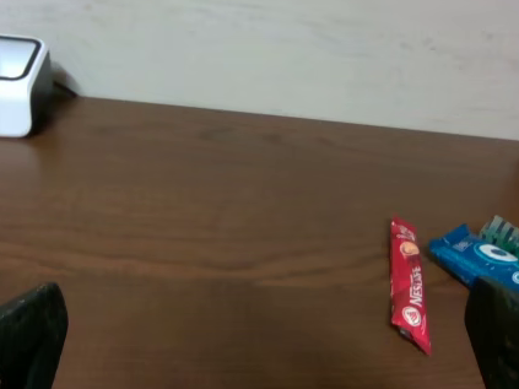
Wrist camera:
To sit at the horizontal centre of the frame, the red snack bar should move left.
For it to be horizontally centred in the picture, the blue packet would have to travel to the left.
